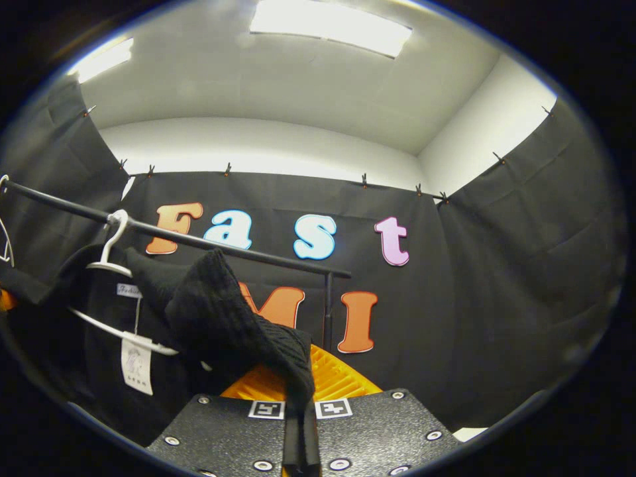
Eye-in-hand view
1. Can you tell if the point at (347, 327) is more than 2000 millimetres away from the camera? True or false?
false
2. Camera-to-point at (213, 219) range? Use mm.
I'd say 945 millimetres.
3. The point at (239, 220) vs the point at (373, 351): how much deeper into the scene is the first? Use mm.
179 millimetres.
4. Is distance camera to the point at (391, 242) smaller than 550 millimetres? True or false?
false
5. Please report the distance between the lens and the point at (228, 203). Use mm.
Roughly 994 millimetres from the viewpoint.
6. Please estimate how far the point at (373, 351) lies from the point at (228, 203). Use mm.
Approximately 1057 millimetres.
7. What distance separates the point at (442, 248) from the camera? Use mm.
Somewhere near 972 millimetres.
